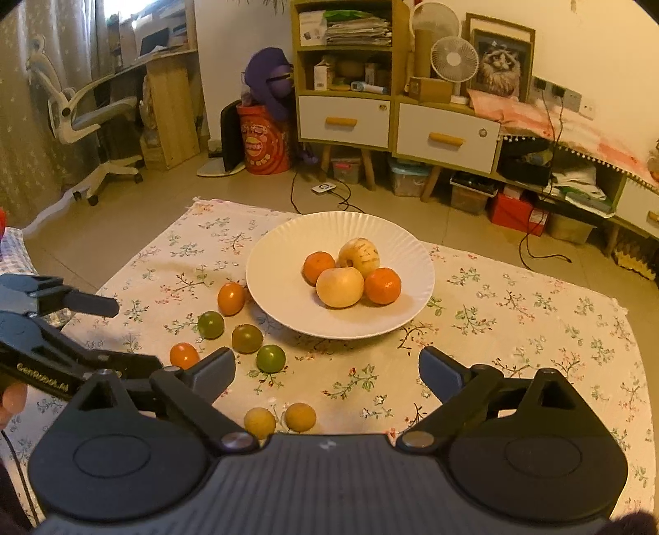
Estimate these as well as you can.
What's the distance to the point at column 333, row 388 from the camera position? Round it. 27 cm
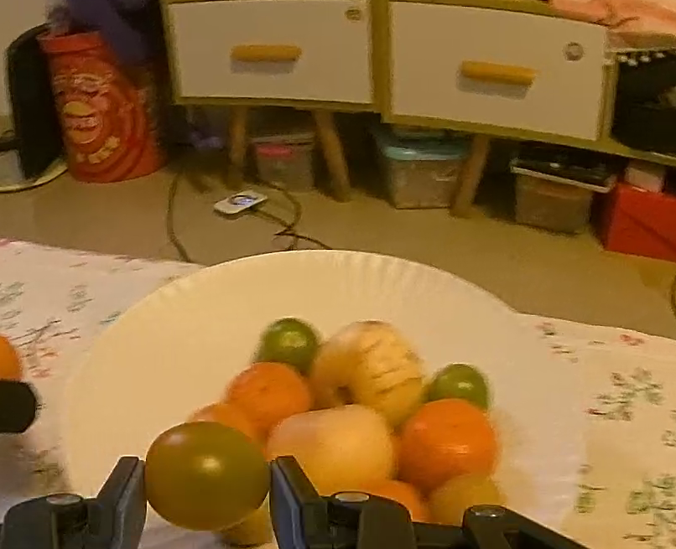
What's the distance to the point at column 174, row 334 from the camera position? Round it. 29 cm
